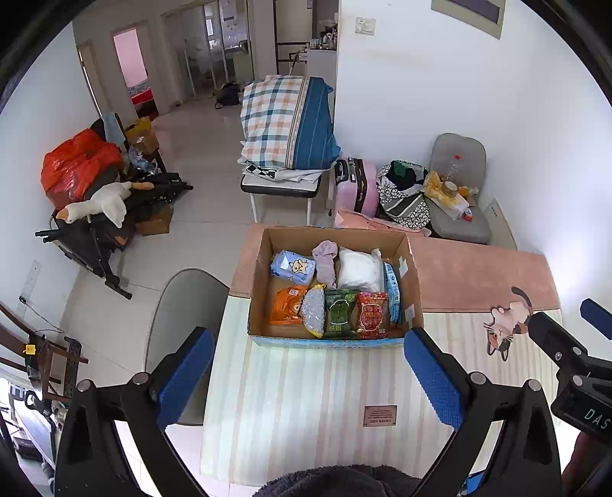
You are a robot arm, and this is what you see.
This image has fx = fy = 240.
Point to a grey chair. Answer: 184,306
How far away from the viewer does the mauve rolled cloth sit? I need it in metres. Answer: 0.551
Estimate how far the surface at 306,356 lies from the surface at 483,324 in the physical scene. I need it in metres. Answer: 0.502
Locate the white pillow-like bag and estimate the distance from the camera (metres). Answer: 360,270, 0.531 metres
